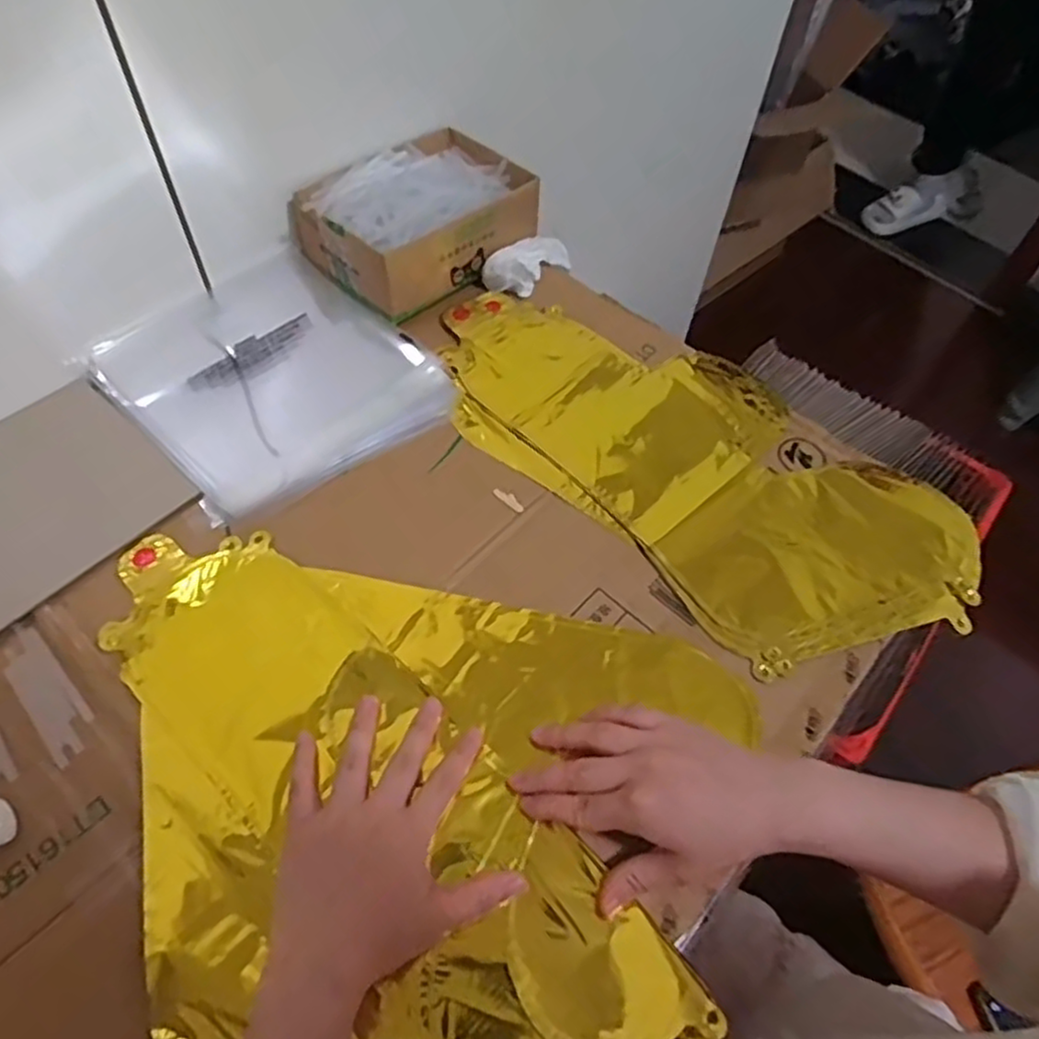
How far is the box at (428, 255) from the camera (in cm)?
64.9
